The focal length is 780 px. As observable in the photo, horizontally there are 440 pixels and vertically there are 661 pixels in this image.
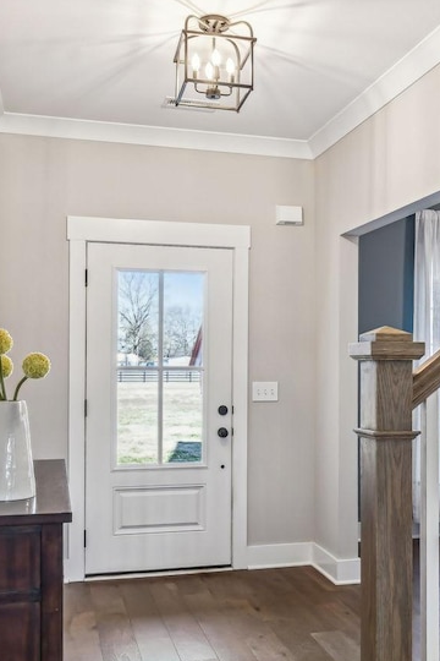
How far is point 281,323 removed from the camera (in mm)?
4939

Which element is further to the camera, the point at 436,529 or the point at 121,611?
the point at 121,611

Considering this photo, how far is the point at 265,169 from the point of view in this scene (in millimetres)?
4936

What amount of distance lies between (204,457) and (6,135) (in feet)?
7.20

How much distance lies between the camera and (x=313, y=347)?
16.4 ft

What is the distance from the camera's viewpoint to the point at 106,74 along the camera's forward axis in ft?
12.8

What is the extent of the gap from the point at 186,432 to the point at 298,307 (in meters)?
1.07

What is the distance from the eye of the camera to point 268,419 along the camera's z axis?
4.89 m

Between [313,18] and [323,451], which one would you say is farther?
[323,451]

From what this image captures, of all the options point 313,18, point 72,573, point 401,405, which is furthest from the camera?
point 72,573

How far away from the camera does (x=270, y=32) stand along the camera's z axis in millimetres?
3328

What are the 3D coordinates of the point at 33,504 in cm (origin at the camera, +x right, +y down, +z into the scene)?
(-59, 55, 249)

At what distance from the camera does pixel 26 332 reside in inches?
180

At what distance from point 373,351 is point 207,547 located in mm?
3336

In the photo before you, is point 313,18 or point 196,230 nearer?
point 313,18

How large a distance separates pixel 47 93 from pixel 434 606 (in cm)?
340

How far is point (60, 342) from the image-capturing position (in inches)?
181

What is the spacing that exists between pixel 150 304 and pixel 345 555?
1.89 meters

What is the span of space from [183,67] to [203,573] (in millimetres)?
2900

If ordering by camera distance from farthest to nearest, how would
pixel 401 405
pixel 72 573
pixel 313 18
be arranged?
pixel 72 573 > pixel 313 18 > pixel 401 405

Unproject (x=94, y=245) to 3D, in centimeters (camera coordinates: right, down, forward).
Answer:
(-73, -50, 467)

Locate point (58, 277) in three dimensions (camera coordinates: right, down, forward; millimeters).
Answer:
(-935, -305, 4626)

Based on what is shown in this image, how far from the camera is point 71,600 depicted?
13.9ft
